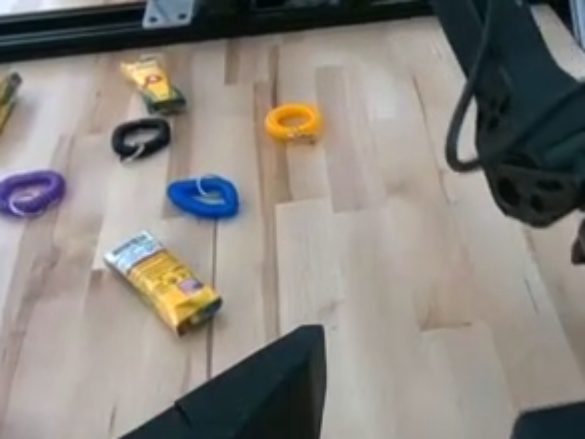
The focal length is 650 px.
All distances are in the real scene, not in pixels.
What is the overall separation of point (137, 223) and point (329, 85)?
0.748 feet

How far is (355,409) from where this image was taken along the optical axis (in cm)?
36.8

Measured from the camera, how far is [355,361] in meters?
0.393

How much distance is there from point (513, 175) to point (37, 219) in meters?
0.369

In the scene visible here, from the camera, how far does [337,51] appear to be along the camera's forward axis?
0.671 meters

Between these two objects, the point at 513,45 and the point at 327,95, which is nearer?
the point at 513,45

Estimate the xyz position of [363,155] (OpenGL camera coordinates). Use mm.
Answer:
(61, 53, -542)

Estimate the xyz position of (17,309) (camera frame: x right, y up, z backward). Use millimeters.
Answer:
(-179, -61, -471)

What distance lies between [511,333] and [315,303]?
129 mm

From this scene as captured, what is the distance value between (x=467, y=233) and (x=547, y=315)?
0.294 ft

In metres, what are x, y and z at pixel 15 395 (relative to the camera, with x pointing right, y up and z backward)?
(-0.161, -0.105, -0.419)

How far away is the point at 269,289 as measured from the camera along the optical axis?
1.468ft

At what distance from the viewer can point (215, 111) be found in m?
0.620

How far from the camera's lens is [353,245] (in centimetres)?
46.6

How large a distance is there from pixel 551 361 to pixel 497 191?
10.8 cm

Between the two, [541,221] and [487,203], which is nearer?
[541,221]

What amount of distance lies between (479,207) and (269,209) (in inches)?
6.29

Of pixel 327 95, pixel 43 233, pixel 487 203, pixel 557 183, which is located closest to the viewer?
pixel 557 183

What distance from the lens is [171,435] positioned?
2.73 inches

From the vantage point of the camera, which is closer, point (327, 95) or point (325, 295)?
point (325, 295)

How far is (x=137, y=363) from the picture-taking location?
0.420 meters

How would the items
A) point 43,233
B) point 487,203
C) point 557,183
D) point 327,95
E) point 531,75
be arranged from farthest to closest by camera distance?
point 327,95 → point 43,233 → point 487,203 → point 531,75 → point 557,183

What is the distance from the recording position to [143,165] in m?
0.572
